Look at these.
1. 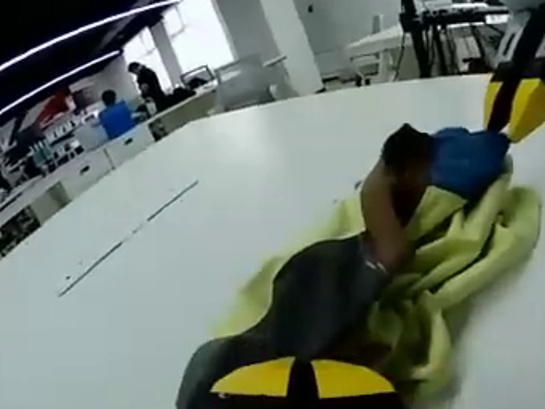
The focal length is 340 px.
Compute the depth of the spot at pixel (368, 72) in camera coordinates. 2.84 metres
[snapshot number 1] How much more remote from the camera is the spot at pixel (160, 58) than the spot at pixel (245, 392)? 5.95 metres
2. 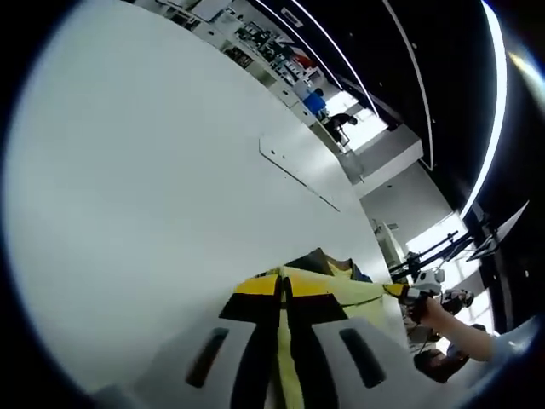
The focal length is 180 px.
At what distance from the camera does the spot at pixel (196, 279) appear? 0.10 metres
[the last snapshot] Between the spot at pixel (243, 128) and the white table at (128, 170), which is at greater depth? the spot at pixel (243, 128)
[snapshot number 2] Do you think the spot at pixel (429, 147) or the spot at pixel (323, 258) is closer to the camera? the spot at pixel (323, 258)
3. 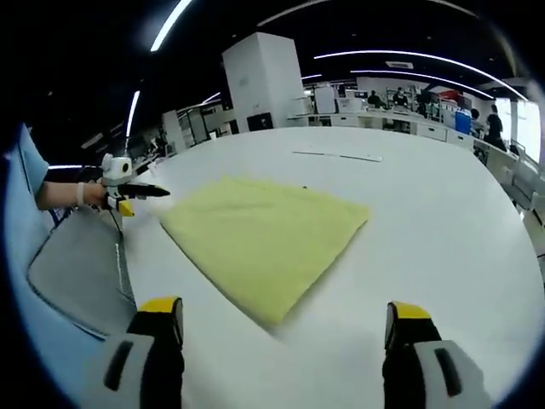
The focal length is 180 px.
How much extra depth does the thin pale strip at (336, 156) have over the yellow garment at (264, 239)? 0.25 metres
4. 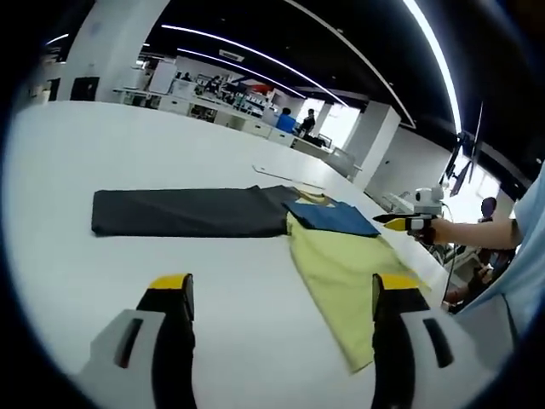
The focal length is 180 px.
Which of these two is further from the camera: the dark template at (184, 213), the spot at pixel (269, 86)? the spot at pixel (269, 86)
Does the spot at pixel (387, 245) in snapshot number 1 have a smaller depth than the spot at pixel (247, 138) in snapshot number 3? yes
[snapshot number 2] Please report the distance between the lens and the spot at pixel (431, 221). 3.37 metres
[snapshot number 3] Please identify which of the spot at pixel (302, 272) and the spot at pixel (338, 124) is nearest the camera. the spot at pixel (302, 272)
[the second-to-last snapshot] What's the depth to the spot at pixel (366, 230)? 0.21 metres
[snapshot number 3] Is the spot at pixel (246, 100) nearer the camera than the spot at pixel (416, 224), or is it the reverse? the spot at pixel (416, 224)
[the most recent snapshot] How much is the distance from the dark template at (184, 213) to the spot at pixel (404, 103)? 4.75 metres
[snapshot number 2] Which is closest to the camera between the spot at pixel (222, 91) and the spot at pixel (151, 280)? the spot at pixel (151, 280)
